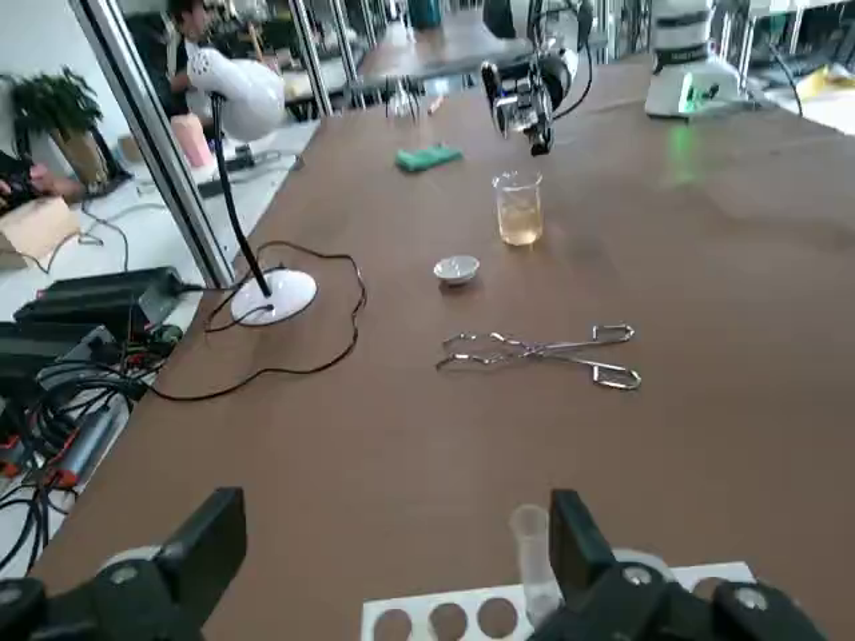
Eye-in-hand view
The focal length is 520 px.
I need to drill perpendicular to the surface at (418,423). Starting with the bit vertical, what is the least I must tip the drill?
0 deg
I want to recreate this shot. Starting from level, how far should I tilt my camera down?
34 deg
